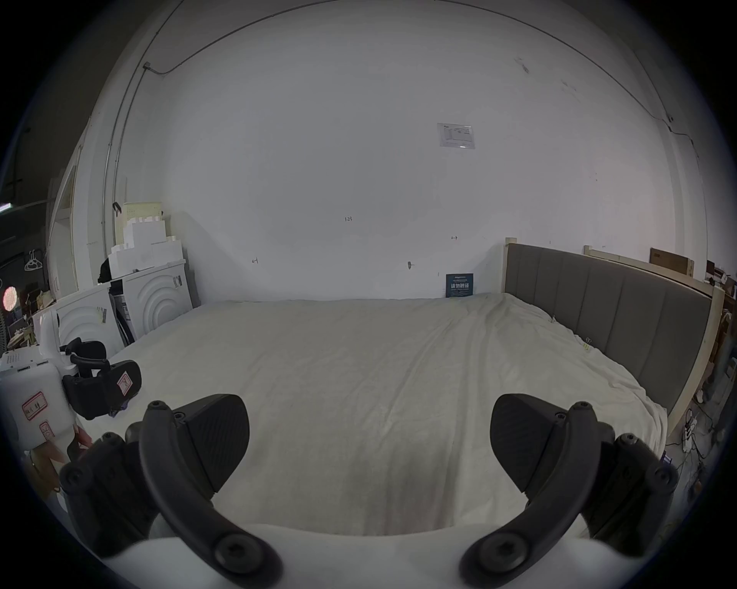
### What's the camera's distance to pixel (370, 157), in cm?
108.8 centimeters

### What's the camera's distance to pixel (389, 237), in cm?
121.0 centimeters

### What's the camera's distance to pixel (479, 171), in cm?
105.4 centimeters

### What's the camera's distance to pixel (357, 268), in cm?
126.9 centimeters

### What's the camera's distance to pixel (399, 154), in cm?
107.2 centimeters

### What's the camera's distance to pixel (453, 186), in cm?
109.9 centimeters

